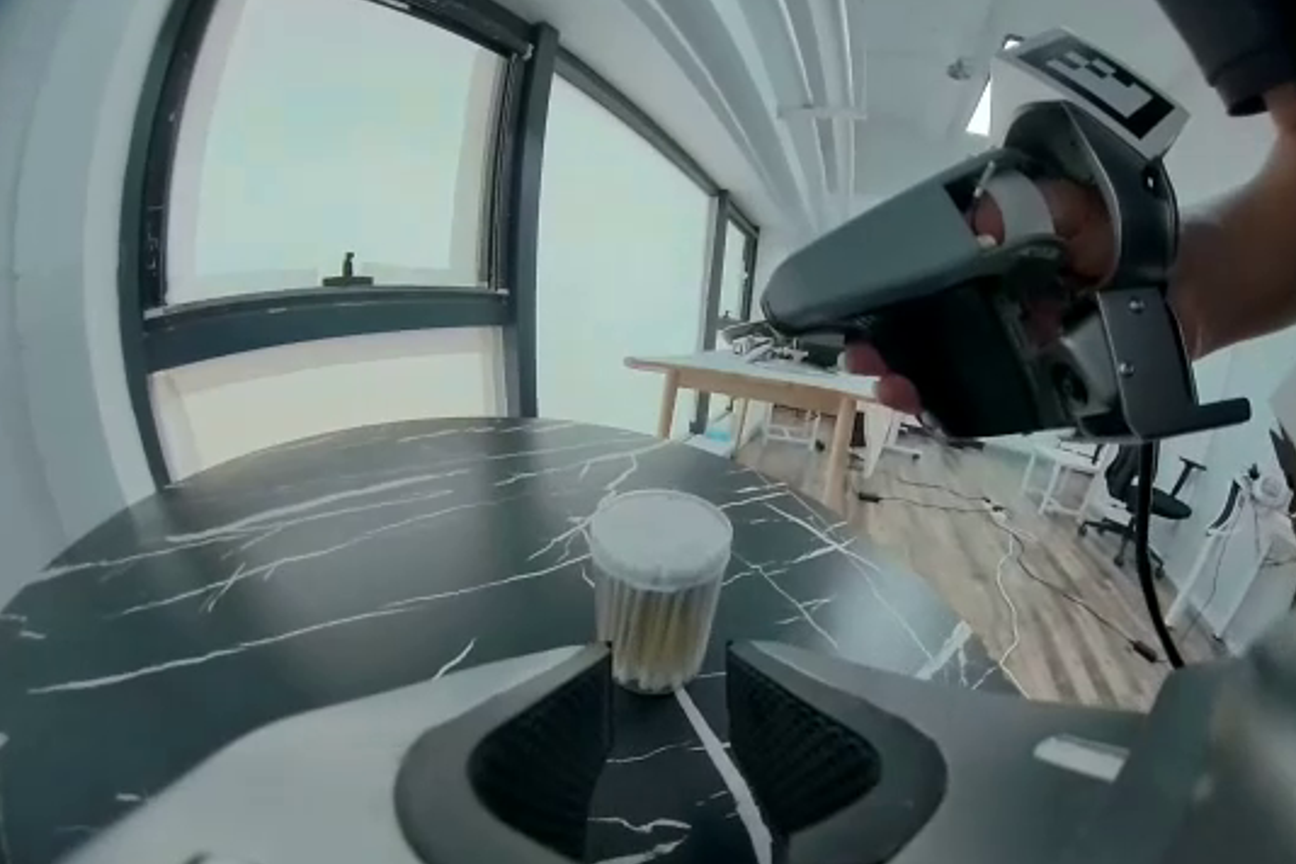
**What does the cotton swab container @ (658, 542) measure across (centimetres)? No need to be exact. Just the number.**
5

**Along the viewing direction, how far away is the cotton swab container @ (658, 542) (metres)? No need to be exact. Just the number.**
0.13

